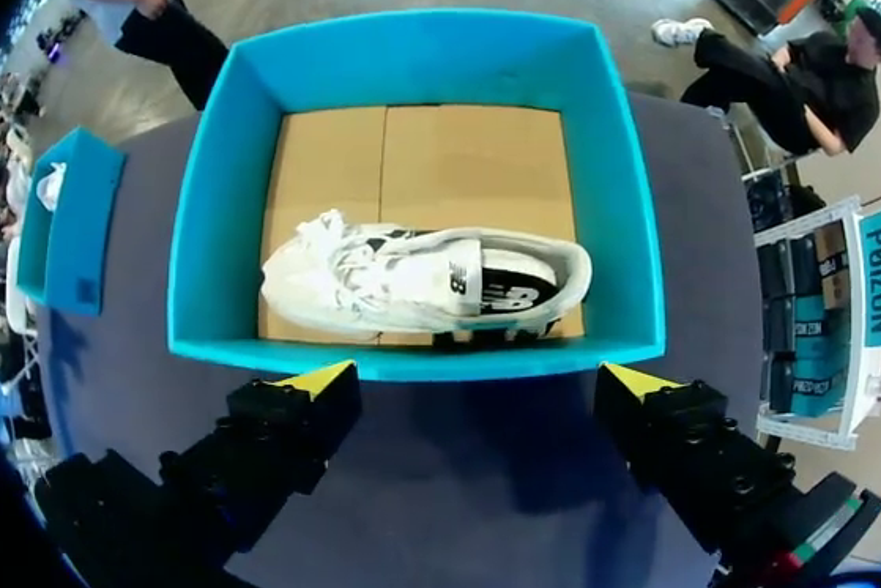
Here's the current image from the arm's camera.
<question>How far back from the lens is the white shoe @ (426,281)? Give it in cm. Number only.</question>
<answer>22.6</answer>
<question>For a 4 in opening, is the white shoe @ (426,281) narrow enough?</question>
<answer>yes</answer>
